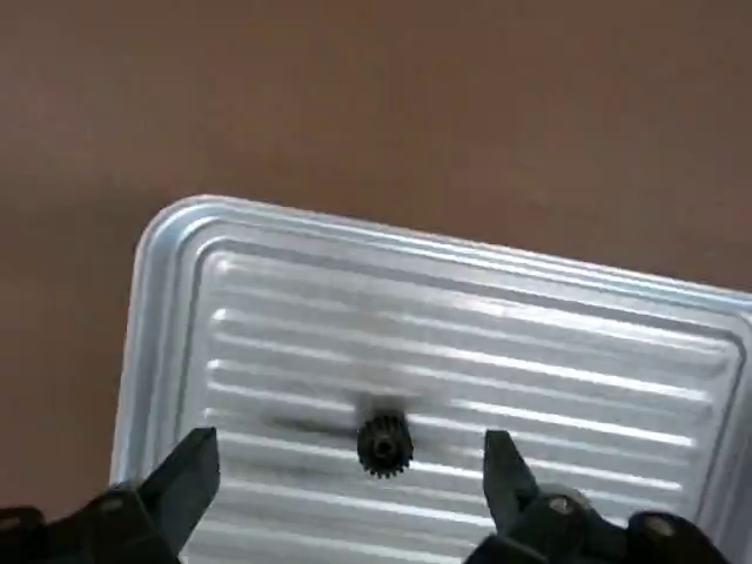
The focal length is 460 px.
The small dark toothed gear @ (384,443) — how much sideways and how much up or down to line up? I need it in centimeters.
1.1 cm right, 1.2 cm down

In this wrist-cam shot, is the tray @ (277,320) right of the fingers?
no

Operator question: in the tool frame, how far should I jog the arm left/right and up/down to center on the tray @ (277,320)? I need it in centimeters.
3.1 cm left, 3.5 cm up

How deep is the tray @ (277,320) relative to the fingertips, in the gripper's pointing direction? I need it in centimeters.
2.5 cm

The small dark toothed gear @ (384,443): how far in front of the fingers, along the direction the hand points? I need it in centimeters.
1.9 cm

